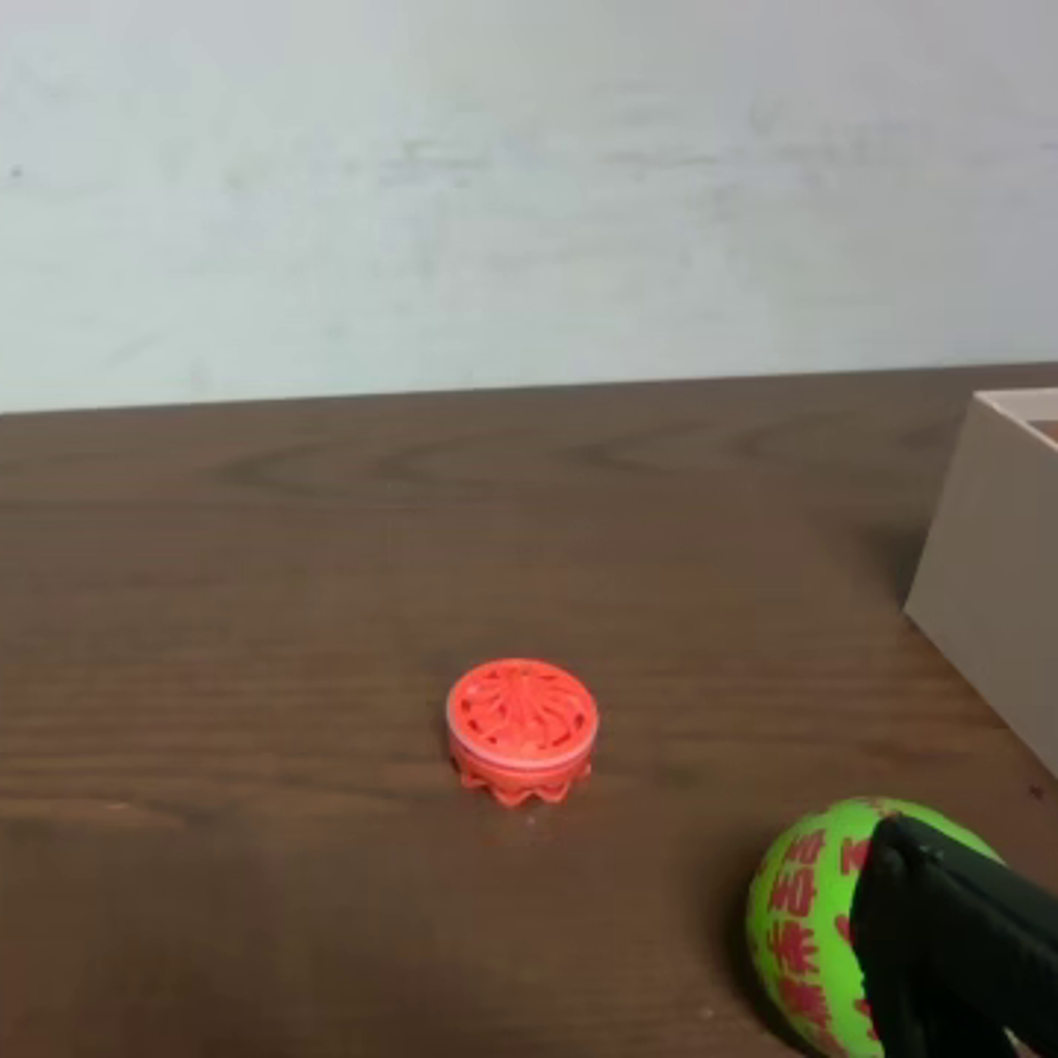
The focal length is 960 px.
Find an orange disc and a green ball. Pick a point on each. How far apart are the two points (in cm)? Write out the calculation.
Orange disc: pixel (518, 706), depth ≈ 33.2 cm
Green ball: pixel (806, 877), depth ≈ 23.2 cm
Difference in the image plane ≈ 6.2 cm
Depth difference = 33.2 - 23.2 = 10.0 cm
Total distance = √(difference in the image plane² + depth difference²) = √(6.2² + 10.0²) = 11.8 cm
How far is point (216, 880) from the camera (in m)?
0.301
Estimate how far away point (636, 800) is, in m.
0.325
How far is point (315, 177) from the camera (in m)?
0.552
